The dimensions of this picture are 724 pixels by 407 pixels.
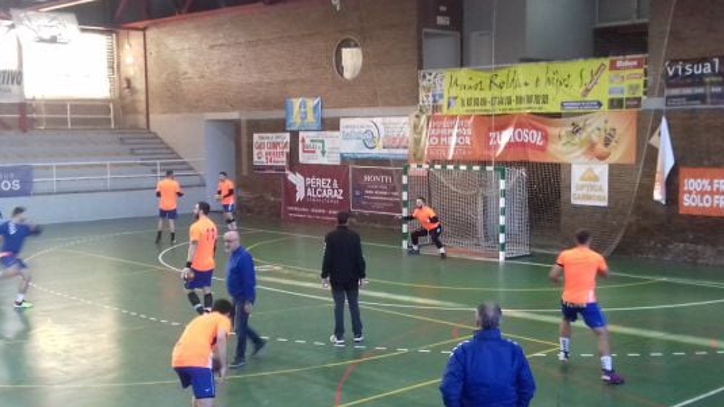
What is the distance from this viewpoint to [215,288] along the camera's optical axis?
17603 millimetres

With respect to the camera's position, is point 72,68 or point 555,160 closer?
point 555,160

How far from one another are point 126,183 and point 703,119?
2137cm

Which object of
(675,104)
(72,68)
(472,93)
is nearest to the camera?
(675,104)

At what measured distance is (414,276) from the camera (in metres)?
19.1

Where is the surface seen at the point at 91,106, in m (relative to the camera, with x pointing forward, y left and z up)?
(38.70, 11.71, 4.21)

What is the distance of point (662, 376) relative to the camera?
11.2 metres

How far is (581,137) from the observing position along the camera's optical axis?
2263cm

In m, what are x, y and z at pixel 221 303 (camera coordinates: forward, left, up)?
(8.53, 1.35, -0.96)

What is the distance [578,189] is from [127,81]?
23.0 metres

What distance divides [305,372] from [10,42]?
29391 mm

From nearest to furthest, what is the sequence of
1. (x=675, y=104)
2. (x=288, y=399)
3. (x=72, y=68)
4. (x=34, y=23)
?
(x=288, y=399) < (x=675, y=104) < (x=34, y=23) < (x=72, y=68)

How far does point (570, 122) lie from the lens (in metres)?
22.8

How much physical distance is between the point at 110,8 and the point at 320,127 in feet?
44.0

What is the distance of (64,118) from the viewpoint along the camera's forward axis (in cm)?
3787

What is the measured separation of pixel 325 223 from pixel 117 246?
8104 millimetres

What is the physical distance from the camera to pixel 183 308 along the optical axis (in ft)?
51.3

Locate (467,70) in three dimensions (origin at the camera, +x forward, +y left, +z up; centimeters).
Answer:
(2521, -297, 373)

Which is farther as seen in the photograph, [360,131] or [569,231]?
[360,131]

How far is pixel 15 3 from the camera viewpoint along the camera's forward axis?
117ft

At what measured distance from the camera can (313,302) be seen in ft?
53.1

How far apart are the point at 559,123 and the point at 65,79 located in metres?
23.3

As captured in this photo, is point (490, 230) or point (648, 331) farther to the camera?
point (490, 230)
